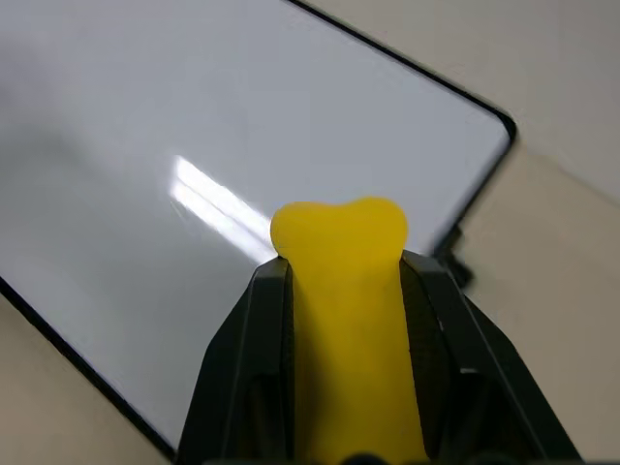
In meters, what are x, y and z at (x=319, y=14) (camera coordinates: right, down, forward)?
(0.008, -0.121, 0.211)

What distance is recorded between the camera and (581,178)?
189mm

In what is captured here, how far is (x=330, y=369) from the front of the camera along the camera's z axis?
0.283ft

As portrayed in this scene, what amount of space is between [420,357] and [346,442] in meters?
0.024

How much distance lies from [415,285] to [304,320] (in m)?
0.027

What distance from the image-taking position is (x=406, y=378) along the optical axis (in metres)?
0.084

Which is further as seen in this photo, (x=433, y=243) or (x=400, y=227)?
(x=433, y=243)

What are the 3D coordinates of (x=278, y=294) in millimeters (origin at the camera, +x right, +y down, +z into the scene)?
(-5, 13, 77)

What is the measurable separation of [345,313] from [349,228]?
21 millimetres

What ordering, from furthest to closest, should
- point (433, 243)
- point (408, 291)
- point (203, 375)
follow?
1. point (433, 243)
2. point (408, 291)
3. point (203, 375)

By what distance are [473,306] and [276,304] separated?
3.7 cm

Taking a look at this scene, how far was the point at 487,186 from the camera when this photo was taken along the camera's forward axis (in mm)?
181

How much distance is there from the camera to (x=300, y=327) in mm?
90

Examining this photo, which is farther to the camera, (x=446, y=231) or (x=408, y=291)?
(x=446, y=231)

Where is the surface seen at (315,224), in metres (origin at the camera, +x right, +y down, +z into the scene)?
(0.003, -0.002, 0.097)

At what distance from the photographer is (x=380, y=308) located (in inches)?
3.54

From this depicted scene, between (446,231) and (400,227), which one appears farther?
(446,231)

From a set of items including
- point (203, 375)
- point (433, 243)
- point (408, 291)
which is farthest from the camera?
point (433, 243)

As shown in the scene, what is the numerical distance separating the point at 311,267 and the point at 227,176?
0.343 ft

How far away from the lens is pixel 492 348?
0.213 feet

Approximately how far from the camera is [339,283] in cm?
9.2

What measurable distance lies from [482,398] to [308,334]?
0.039 m

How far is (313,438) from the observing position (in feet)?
0.270
